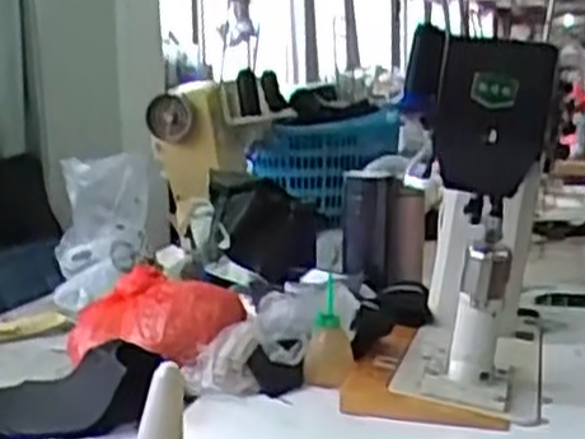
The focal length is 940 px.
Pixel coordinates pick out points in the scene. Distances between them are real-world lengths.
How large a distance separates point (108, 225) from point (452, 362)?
2.873 feet

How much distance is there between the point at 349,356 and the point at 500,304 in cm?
20.6

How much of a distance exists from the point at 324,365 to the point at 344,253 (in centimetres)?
56.8

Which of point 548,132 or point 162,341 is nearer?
point 548,132

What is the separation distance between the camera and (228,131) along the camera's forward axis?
2.28m

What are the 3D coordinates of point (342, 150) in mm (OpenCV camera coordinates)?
(139, -192, 2648)

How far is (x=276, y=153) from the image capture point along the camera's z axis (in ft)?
8.07

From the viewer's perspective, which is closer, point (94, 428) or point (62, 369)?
point (94, 428)

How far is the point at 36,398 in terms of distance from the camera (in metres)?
1.14

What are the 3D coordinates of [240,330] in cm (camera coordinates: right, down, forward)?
(-7.1, 15.2, 128.8)

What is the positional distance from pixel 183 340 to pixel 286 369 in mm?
156

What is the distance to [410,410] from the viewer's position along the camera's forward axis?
110.1cm

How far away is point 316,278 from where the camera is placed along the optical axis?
1.46 m

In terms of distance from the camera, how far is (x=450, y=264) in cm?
123.3

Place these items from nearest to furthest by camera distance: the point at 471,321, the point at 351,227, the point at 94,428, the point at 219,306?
the point at 94,428, the point at 471,321, the point at 219,306, the point at 351,227

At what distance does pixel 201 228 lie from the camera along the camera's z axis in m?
1.80

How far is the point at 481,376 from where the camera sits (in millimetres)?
1164

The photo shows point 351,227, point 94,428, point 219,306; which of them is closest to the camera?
point 94,428

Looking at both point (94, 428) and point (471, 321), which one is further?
point (471, 321)

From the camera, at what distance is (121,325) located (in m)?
1.32

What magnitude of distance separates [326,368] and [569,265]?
92.5 centimetres

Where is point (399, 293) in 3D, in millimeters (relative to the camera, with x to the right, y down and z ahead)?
(168, 116, 1492)

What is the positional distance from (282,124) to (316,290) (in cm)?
100.9
